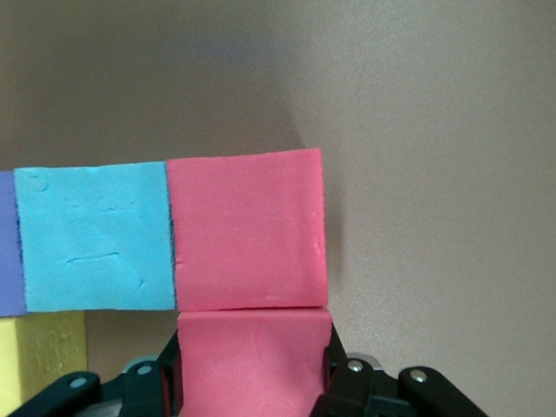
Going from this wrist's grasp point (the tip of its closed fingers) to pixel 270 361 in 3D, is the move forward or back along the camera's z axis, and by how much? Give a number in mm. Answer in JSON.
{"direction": "back", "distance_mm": 41}

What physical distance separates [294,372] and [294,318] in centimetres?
2.0

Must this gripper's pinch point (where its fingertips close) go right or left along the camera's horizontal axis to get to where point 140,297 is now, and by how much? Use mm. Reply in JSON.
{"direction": "left", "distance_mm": 43}

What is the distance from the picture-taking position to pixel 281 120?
186 millimetres

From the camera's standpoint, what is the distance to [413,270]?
0.615ft

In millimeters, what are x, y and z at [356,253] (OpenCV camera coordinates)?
(43, 24, 188)

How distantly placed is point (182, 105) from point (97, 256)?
98 millimetres

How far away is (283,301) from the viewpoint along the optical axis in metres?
0.128

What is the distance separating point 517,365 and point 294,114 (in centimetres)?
18.9

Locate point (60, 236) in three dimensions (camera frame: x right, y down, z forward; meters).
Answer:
(-0.085, 0.010, 0.129)

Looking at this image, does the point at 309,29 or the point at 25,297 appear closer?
the point at 25,297

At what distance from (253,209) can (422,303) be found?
12.0cm

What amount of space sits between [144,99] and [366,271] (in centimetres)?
15.8

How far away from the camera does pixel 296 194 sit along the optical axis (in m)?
0.127

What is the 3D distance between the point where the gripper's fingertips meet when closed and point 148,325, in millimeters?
73

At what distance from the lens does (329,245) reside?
0.618 feet

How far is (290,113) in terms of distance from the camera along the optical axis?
0.186m

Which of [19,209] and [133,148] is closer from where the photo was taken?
[19,209]

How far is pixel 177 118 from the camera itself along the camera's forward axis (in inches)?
7.41

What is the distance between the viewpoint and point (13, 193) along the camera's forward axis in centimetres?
12.9

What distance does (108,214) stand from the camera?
12.9 cm

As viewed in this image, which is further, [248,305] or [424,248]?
[424,248]

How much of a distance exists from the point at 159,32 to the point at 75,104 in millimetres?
63

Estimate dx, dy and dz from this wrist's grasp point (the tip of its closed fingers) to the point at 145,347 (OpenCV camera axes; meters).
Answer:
(-0.068, 0.020, 0.031)

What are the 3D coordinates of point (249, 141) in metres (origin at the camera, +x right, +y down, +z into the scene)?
(-0.017, -0.038, 0.187)
